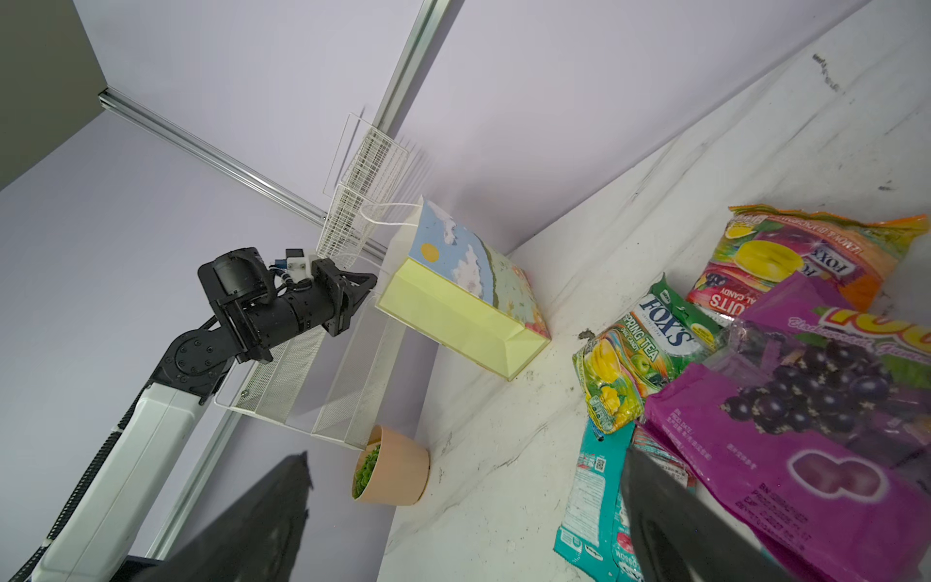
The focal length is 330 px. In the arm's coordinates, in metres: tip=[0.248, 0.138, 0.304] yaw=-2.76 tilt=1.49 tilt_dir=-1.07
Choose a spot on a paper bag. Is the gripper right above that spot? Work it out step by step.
Paper bag: pixel (454, 289)
Going straight down, the gripper lands: below the picture
Offset right in the picture ≈ -0.166 m
Offset up in the picture ≈ 0.349 m
Picture right, in the arm's axes = (cos(yaw), sin(yaw)) = (cos(-2.76), sin(-2.76)) = (-0.928, -0.372)
Picture up, in the arm's axes = (-sin(yaw), cos(yaw)) = (0.372, -0.928)
Move = offset right × picture right + offset up × picture up = -0.166 × (-0.928, -0.372) + 0.349 × (0.372, -0.928) = (0.284, -0.262) m
Goal = tip + move = (0.248, 0.138) + (0.284, -0.262) = (0.532, -0.124) m
Distance to move = √(0.284² + (-0.262)²) = 0.386 m
Lined up (within 0.02 m)? 0.386 ≥ 0.02, so no
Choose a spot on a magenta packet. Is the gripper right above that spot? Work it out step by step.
Magenta packet: pixel (783, 437)
Going straight down, the gripper lands: below the picture
Offset right in the picture ≈ 0.035 m
Offset up in the picture ≈ 0.063 m
Picture right, in the arm's axes = (cos(yaw), sin(yaw)) = (cos(-2.76), sin(-2.76)) = (-0.928, -0.372)
Picture up, in the arm's axes = (-sin(yaw), cos(yaw)) = (0.372, -0.928)
Move = offset right × picture right + offset up × picture up = 0.035 × (-0.928, -0.372) + 0.063 × (0.372, -0.928) = (-0.009, -0.071) m
Goal = tip + move = (0.248, 0.138) + (-0.009, -0.071) = (0.239, 0.067) m
Distance to move = √((-0.009)² + (-0.071)²) = 0.072 m
Lined up (within 0.02 m)? 0.072 ≥ 0.02, so no
